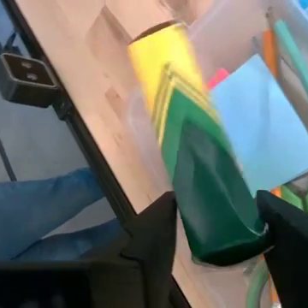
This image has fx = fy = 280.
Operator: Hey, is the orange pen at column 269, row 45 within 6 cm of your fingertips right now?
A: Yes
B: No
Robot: B
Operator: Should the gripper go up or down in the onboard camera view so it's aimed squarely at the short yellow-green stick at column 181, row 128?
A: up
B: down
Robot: A
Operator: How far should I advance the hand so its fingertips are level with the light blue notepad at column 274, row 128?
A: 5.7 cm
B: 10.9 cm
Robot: A
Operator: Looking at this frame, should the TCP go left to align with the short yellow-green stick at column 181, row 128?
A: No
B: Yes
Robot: B
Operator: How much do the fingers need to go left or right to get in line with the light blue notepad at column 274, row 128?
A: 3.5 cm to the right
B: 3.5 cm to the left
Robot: A
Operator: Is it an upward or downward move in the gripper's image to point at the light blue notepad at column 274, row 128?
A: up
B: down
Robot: A
